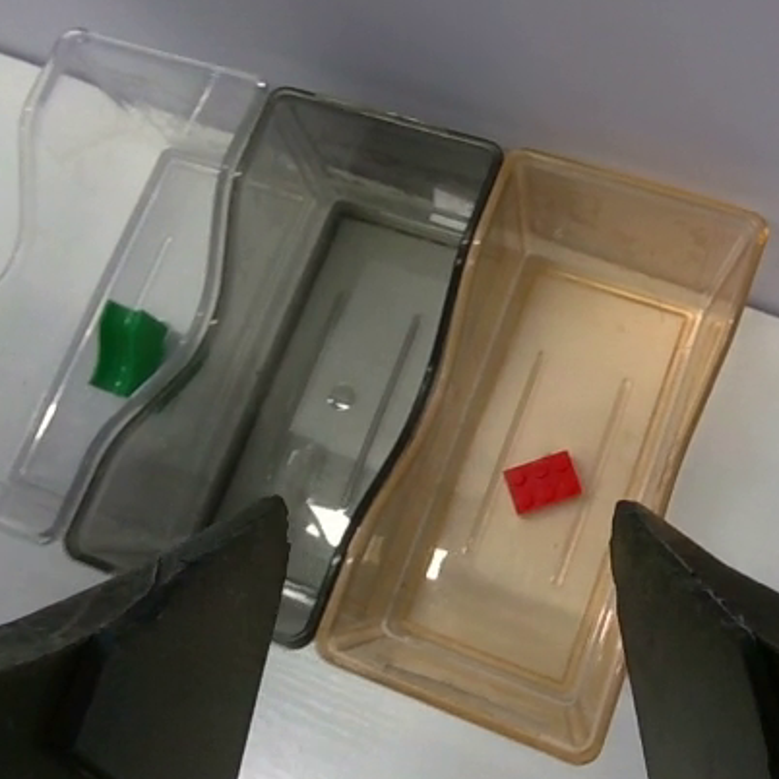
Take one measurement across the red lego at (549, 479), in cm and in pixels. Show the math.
Real span ≈ 2.3 cm
Endpoints: (510, 494), (574, 471)
Span in pixels = √((574 - 510)² + (494 - 471)²) = 68 px
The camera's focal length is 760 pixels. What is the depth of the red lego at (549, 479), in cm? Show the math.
Distance = focal length · real span / span in pixels = 760 · 2.3 / 68 = 25.7 cm
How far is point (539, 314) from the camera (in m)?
0.284
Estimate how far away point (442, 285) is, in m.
0.291
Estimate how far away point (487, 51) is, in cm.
20.4
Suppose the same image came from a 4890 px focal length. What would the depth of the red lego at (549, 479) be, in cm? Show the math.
Distance = focal length · real span / span in pixels = 4890 · 2.3 / 68 = 165.4 cm
